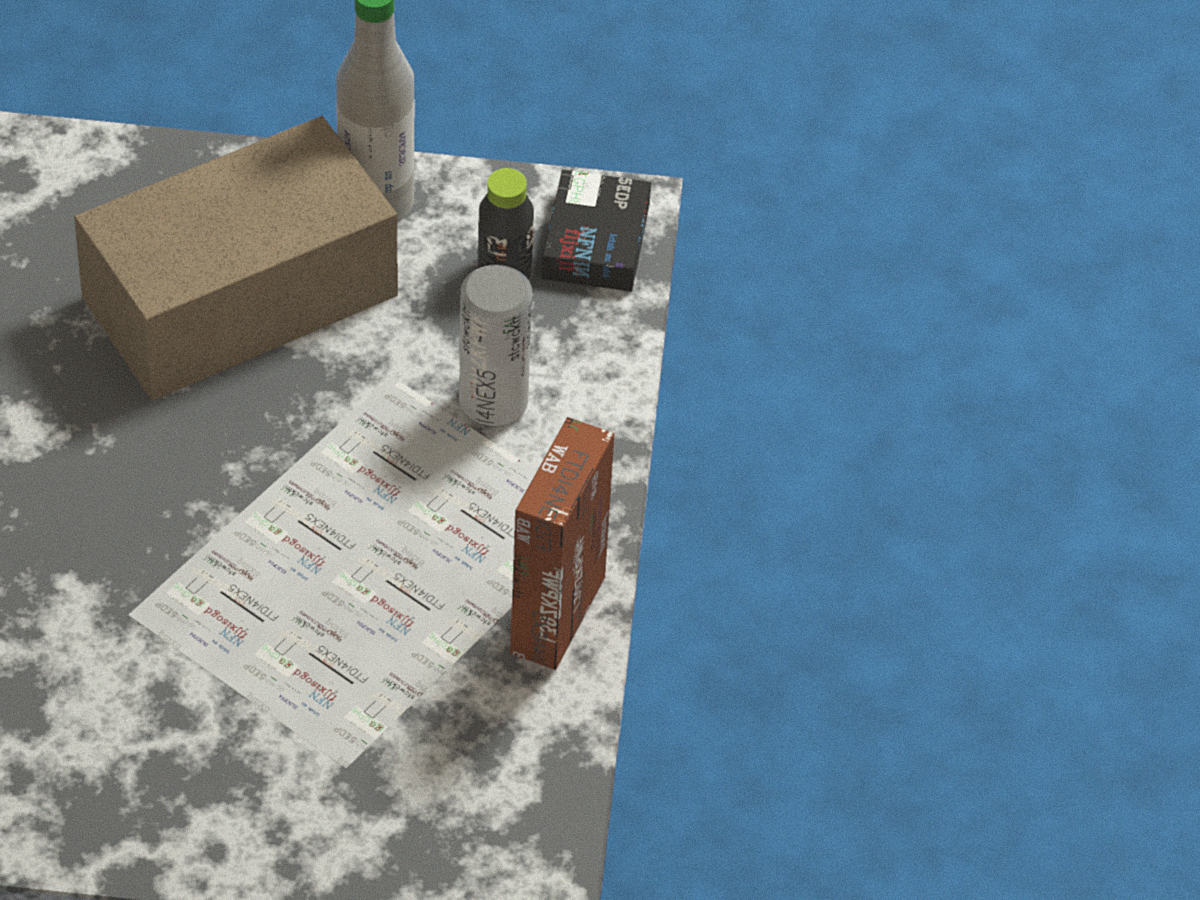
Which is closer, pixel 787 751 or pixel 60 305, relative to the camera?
pixel 60 305

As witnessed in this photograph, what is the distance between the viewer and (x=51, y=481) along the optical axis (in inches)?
119.05

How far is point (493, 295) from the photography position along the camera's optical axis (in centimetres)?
297.8

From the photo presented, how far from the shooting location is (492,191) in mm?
3086

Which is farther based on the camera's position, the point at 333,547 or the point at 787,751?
the point at 787,751

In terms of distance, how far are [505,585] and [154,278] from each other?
13.89 inches

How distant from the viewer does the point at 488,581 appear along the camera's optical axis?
298.1cm

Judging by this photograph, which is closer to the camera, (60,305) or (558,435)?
(558,435)

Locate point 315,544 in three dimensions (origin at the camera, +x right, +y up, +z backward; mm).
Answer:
(-211, -70, -2996)

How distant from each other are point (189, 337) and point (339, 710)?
1.084 feet

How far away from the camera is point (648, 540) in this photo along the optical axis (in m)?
4.10

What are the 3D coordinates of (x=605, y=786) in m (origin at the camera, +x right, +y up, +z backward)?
(0.004, -0.240, -2.871)

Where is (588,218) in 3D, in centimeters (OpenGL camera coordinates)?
(-0.9, 18.2, -317.1)

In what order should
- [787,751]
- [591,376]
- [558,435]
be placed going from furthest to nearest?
1. [787,751]
2. [591,376]
3. [558,435]

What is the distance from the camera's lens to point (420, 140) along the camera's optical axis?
14.541 feet

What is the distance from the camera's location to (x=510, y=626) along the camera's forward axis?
2956mm

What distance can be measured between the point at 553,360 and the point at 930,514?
1.09 meters

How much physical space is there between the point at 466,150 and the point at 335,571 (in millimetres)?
1505

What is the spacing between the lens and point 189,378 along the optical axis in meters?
3.08

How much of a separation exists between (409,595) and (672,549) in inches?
45.03

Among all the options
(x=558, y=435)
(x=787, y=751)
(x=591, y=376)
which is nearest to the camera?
(x=558, y=435)

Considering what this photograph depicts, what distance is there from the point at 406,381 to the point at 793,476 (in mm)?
1119

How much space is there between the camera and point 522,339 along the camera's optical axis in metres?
3.00
